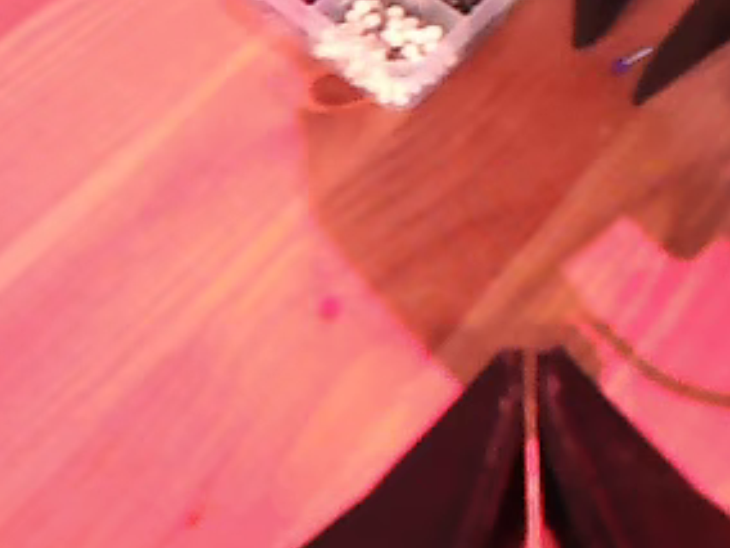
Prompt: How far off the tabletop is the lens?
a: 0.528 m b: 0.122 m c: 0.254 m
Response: c

